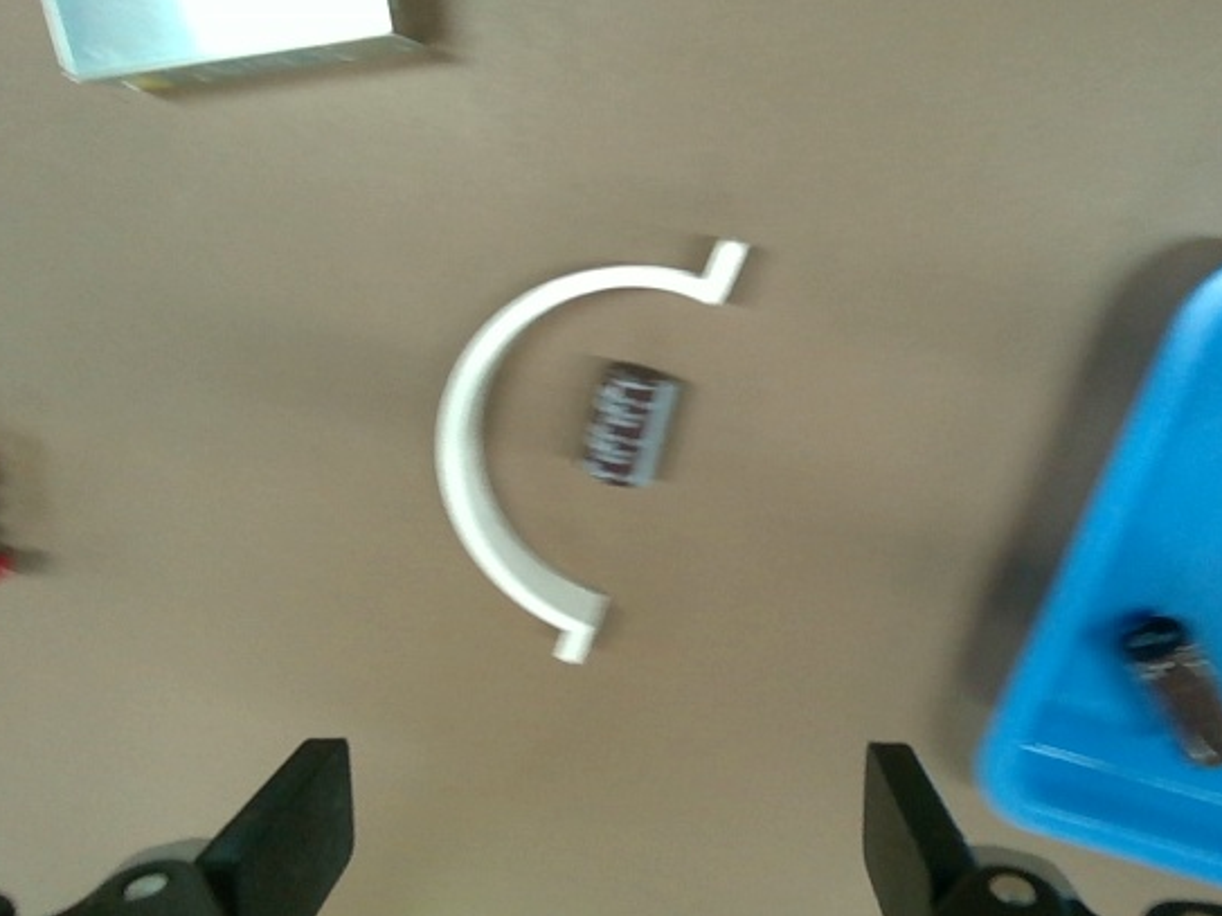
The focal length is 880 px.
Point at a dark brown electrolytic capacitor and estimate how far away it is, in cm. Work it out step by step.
Location: (1166, 658)
Opposite edges: (1161, 708), (1216, 673)
Span in pixels = √((1216 − 1161)² + (708 − 673)²) = 65 px
Actual span ≈ 2.6 cm
Distance = focal length × actual span ÷ span in pixels = 880 × 2.6 ÷ 65 = 35.2 cm
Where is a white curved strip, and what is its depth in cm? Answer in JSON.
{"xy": [527, 579], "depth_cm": 39.1}
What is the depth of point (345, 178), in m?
0.363
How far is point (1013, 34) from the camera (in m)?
0.317
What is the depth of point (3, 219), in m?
0.388
